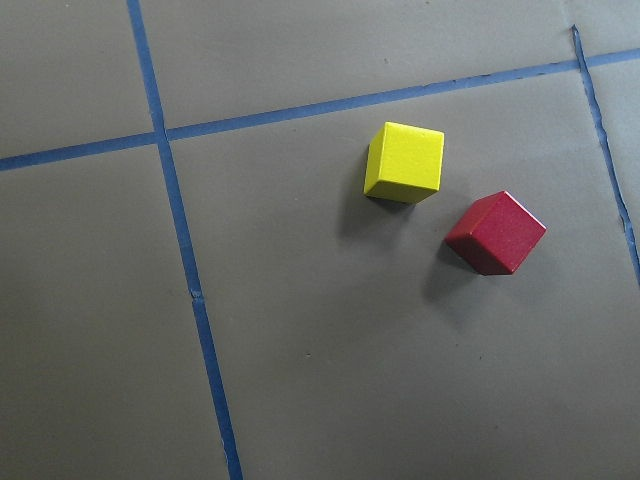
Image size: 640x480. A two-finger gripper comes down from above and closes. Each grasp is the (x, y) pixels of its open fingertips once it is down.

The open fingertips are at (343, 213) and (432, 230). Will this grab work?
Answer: No

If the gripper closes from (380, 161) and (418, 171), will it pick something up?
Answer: No

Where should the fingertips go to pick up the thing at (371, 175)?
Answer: [[355, 152], [442, 180]]

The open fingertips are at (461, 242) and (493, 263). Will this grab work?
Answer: No

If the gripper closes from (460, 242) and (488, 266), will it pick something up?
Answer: No

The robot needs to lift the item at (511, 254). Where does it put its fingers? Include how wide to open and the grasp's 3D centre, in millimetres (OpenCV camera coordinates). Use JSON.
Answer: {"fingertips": [[455, 273], [521, 199]], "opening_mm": 90, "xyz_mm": [143, -6, 397]}

